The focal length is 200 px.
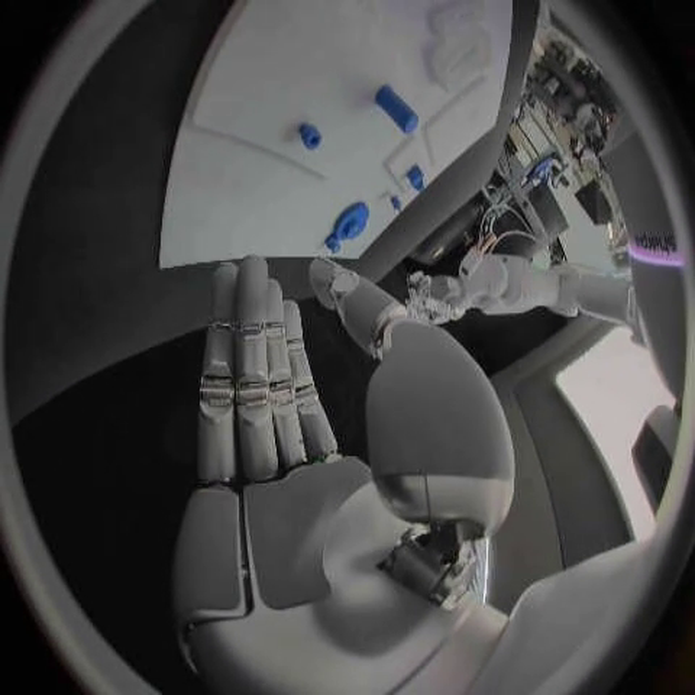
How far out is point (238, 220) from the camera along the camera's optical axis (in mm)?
155

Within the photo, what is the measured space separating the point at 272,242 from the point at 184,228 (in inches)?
4.33

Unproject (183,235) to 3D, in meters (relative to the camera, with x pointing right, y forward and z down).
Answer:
(-0.136, 0.122, -0.076)

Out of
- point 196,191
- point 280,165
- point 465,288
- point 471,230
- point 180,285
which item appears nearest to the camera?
point 196,191

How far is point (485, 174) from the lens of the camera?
41.9 cm

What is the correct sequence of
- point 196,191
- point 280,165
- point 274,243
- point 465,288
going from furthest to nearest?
1. point 465,288
2. point 274,243
3. point 280,165
4. point 196,191

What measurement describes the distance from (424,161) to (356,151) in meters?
0.147

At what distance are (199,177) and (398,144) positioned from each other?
8.58 inches

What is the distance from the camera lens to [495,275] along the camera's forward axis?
31.8cm

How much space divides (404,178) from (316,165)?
0.174 metres

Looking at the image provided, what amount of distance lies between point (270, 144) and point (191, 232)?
0.089m

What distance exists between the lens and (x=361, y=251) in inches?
16.58

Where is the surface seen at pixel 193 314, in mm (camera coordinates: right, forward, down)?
(-203, 217, -34)

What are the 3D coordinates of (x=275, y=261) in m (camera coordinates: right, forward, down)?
(-0.093, 0.251, -0.095)

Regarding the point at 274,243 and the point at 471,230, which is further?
the point at 471,230

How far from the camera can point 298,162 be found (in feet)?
0.471

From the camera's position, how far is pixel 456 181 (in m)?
0.371

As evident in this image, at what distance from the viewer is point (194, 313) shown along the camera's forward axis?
0.707 ft

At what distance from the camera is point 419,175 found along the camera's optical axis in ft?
0.746

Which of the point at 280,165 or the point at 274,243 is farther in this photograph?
the point at 274,243

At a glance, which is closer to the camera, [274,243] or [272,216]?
[272,216]

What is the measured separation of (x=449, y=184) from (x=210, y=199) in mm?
490

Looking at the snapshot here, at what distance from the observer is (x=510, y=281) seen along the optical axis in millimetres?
320
